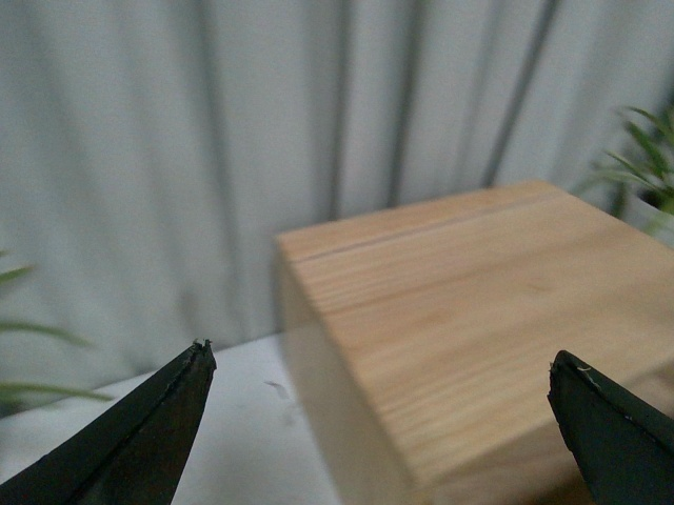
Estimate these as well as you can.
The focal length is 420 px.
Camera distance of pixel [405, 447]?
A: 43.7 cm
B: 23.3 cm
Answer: B
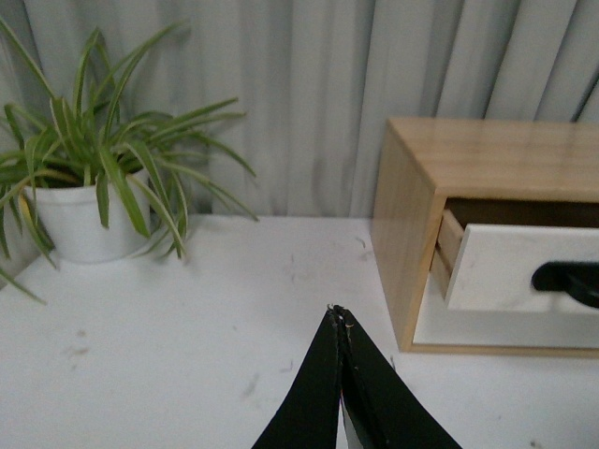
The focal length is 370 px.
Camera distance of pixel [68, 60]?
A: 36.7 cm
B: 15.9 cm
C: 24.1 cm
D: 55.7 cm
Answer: D
